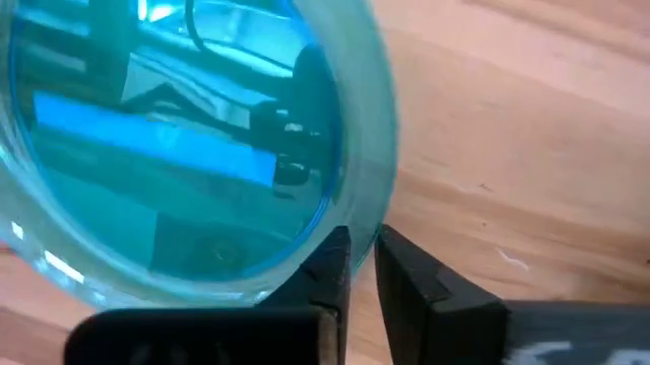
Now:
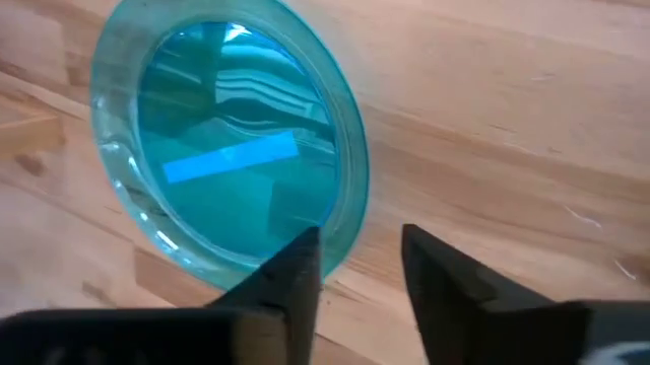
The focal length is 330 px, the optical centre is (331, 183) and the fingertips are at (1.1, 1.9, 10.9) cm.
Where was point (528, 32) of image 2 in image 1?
[470, 53]
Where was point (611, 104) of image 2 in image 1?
[546, 140]
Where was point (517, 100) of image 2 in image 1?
[452, 131]
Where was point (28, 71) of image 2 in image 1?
out of view
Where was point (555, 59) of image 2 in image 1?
[495, 87]
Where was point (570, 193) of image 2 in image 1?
[500, 233]
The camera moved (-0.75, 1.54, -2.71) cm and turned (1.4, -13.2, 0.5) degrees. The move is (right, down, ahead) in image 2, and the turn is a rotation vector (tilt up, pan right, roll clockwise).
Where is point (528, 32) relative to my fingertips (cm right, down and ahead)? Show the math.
In image 1: (470, 53)
Lens distortion: small
With the camera's turn undone = (470, 53) rotated by (-1.4, 13.2, -0.5) degrees = (568, 43)
Parallax in x = 568 − 528 = 40 px
Pixels from centre = 568 − 331 = 237 px
Depth = (focal length × move right − pixels from centre × move ahead) ÷ parallax = (330 × (-0.75) − 237 × (-2.71)) ÷ 40 = (-247.5 − (-642.27)) ÷ 40 = 394.77 ÷ 40 = 9.9 cm
Right of the camera ≈ 6.0 cm
Down from the camera ≈ -4.6 cm
Offset = (right, down, depth) − fingertips = (6.0, -4.6, 9.9) − (1.1, 1.9, 10.9) = (4.9, -6.5, -1.0) cm
Between the fingers? no
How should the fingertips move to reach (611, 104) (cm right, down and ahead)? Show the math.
In image 1: (546, 140)
Lens distortion: small
With the camera's turn undone = (546, 140) rotated by (-1.4, 13.2, -0.5) degrees = (675, 137)
Parallax in x = 675 − 611 = 64 px
Pixels from centre = 675 − 331 = 344 px
Depth = (focal length × move right − pixels from centre × move ahead) ÷ parallax = (330 × (-0.75) − 344 × (-2.71)) ÷ 64 = (-247.5 − (-932.24)) ÷ 64 = 684.74 ÷ 64 = 10.7 cm
Right of the camera = (x − centre x) × depth ÷ focal length = (611 − 331) × 10.7 ÷ 330 = 9.1 cm
Down from the camera = (y − centre y) × depth ÷ focal length = (104 − 183) × 10.7 ÷ 330 = -2.6 cm
Offset = (right, down, depth) − fingertips = (9.1, -2.6, 10.7) − (1.1, 1.9, 10.9) = (8.0, -4.5, -0.2) cm
Between the fingers? no
